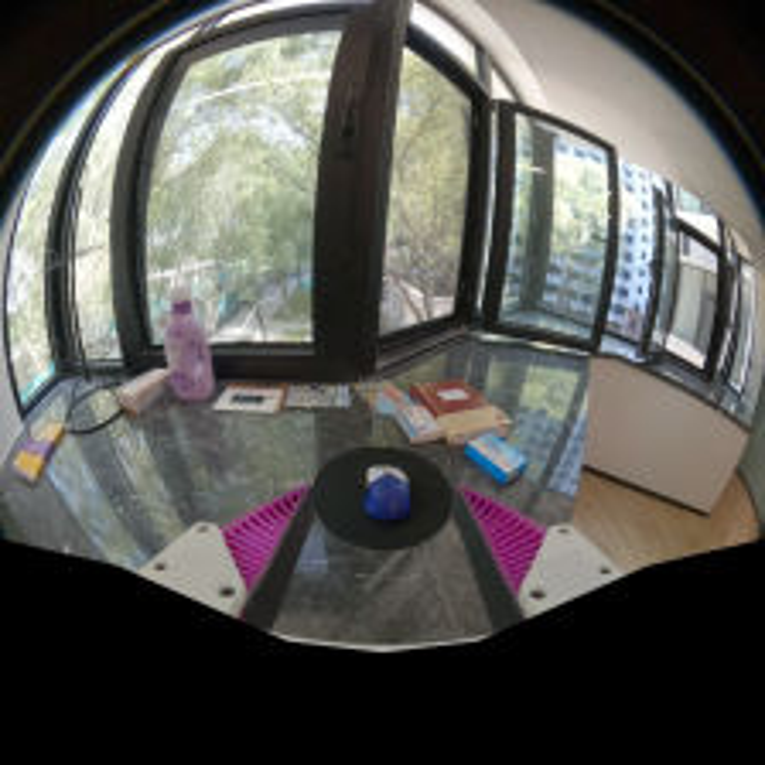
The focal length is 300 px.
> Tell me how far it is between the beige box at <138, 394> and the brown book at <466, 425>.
0.750 metres
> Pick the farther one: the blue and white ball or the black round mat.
the black round mat
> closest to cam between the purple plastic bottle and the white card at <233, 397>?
the purple plastic bottle
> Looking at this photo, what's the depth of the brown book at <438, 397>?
0.670 metres
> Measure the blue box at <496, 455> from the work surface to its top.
0.027 metres
